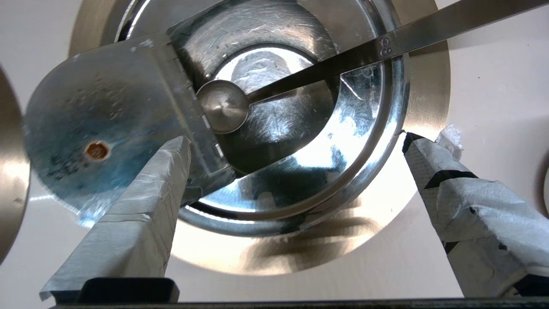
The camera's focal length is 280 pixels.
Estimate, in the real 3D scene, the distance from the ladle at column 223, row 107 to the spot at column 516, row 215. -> 18.4 cm
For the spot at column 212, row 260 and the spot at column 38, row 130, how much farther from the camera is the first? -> 6.2 cm
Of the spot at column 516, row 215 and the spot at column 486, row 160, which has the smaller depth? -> The spot at column 516, row 215
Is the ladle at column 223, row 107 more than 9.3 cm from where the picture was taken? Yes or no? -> Yes
